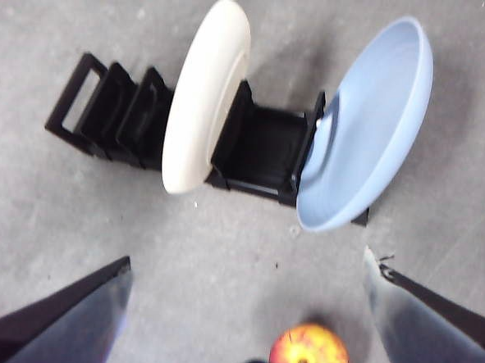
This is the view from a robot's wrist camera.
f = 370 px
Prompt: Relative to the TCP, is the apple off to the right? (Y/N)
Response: Y

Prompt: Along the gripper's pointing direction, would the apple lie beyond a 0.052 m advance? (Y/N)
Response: Y

